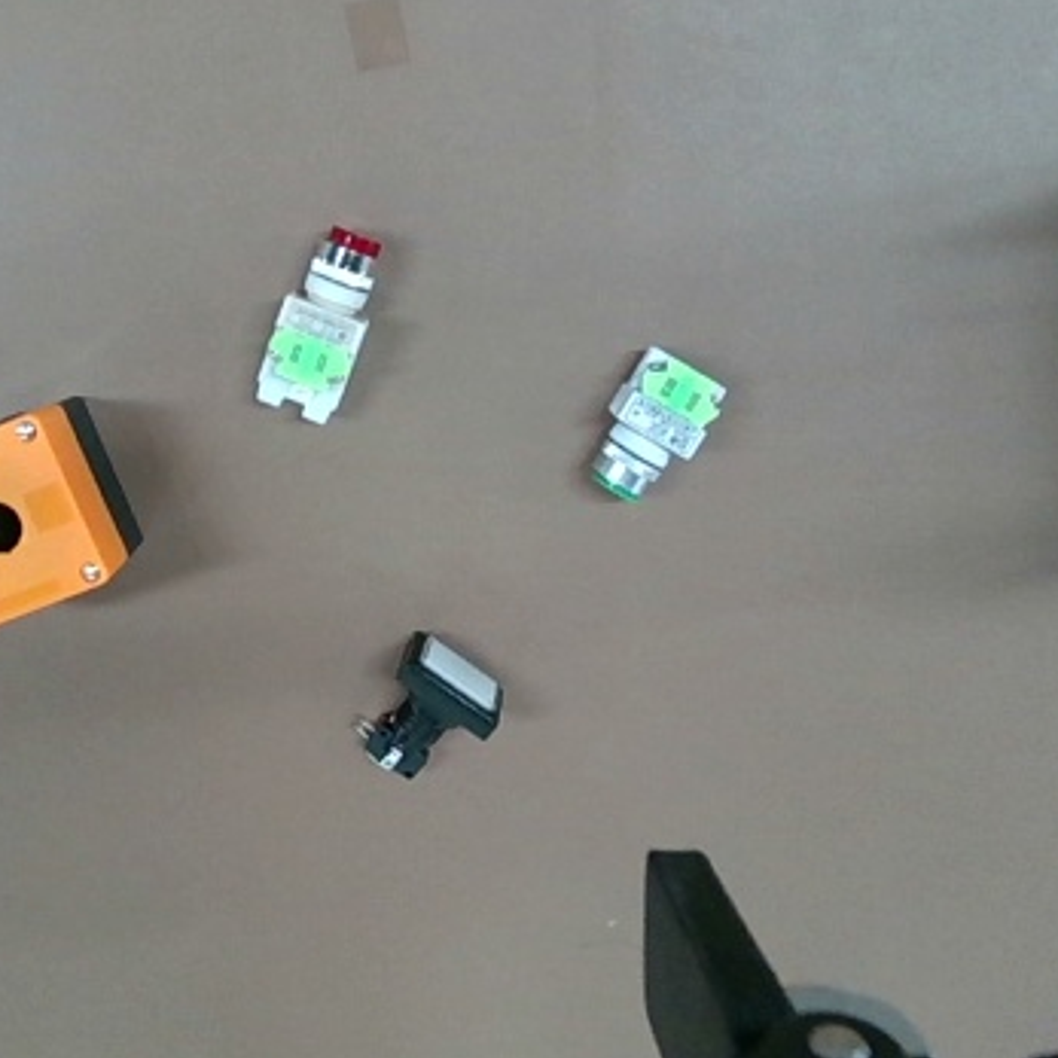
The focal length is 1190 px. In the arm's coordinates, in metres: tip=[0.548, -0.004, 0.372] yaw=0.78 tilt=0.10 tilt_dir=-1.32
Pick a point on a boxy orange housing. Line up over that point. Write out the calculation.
Boxy orange housing: pixel (19, 516)
Spot straight below the gripper: (400, 424)
Gap right in the image ~ -0.157 m
Gap up in the image ~ -0.028 m
Image right, in the arm's axes = (cos(yaw), sin(yaw)) = (cos(0.78), sin(0.78)) = (0.711, 0.703)
Image up, in the arm's axes = (-sin(yaw), cos(yaw)) = (-0.703, 0.711)
Move = gap right * image right + gap up * image up = -0.157 * (0.711, 0.703) + (-0.028) * (-0.703, 0.711) = (-0.092, -0.130) m
New position = tip + move = (0.548, -0.004) + (-0.092, -0.130) = (0.456, -0.134) m
Length of the move = sqrt((-0.092)**2 + (-0.130)**2) = 0.159 m
Already lined up (within 0.02 m)? 0.159 >= 0.02, so no
